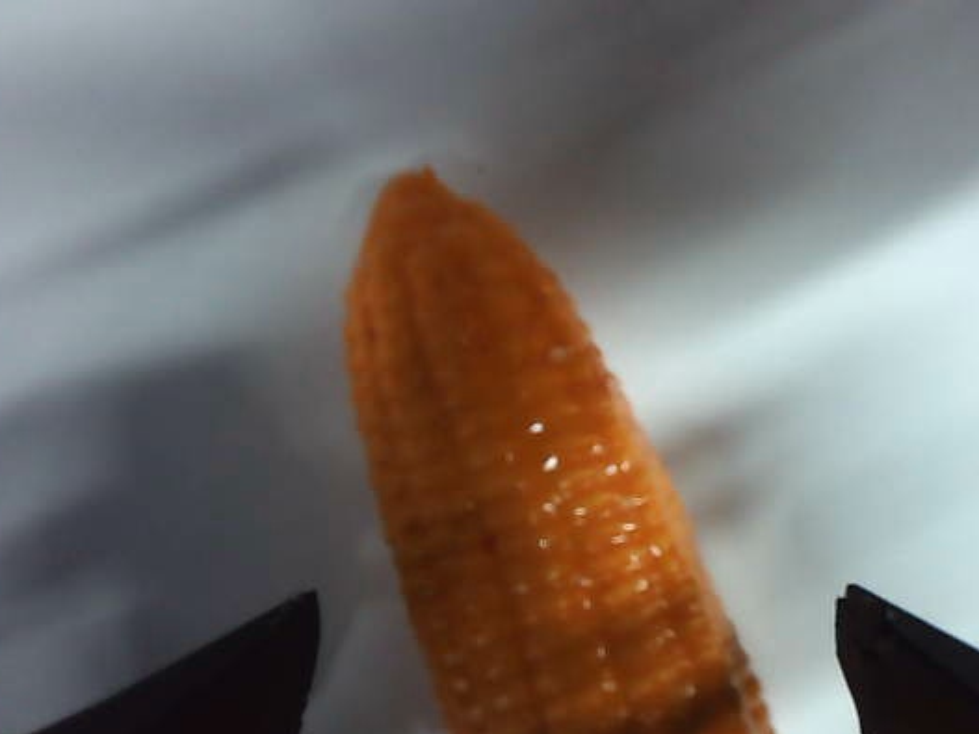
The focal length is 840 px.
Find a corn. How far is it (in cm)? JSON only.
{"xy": [558, 616], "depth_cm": 12.1}
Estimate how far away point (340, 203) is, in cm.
15.7
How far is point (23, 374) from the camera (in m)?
0.150
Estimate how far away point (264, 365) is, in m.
0.156
